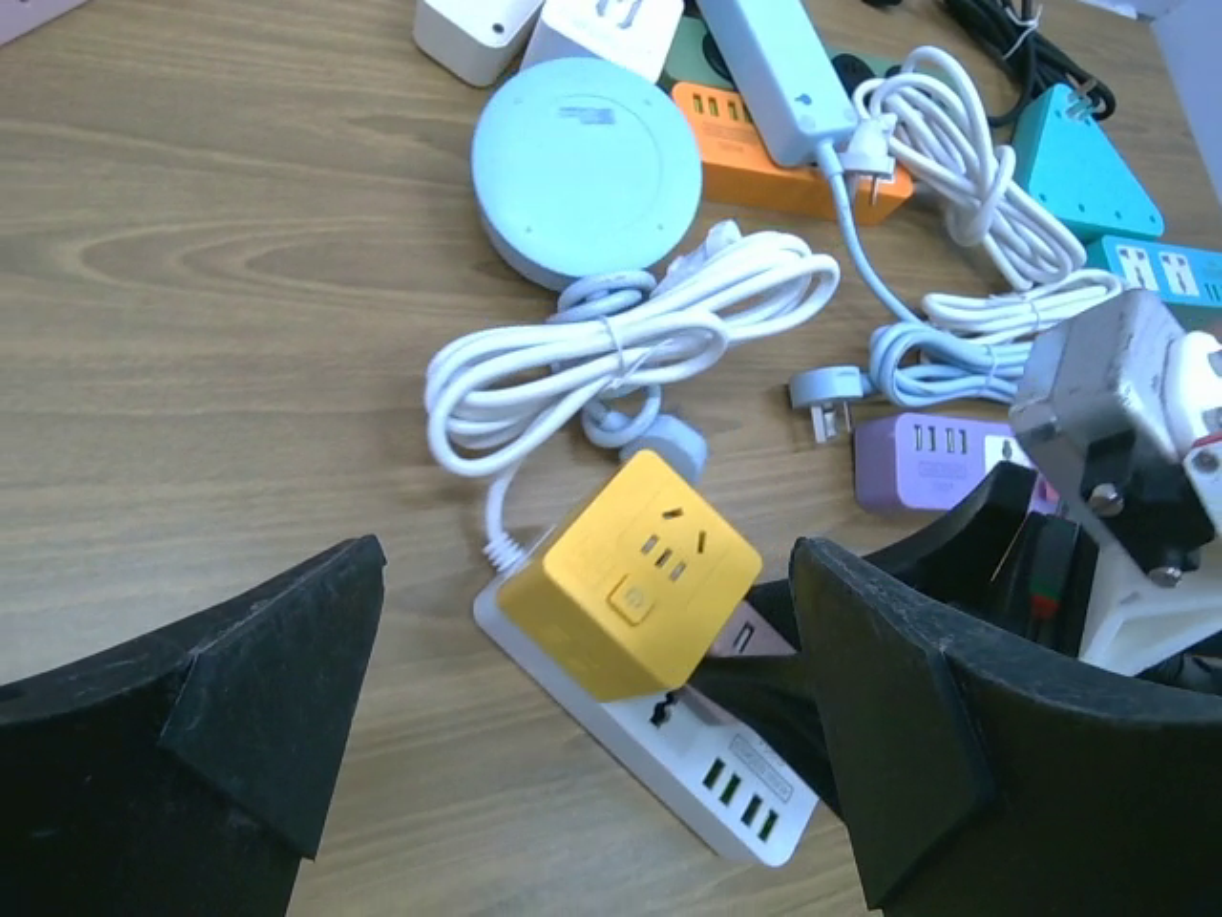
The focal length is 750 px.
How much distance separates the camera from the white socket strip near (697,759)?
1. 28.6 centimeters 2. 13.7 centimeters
1. 28.6 centimeters

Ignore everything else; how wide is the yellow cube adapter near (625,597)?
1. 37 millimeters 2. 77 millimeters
2. 77 millimeters

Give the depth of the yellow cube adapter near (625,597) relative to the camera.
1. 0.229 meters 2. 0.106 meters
1. 0.229 meters

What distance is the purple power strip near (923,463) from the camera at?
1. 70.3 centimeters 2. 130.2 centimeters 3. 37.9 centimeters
3. 37.9 centimeters

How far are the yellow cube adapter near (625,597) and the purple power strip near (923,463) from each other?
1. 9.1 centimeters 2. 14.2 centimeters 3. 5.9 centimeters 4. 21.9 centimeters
4. 21.9 centimeters

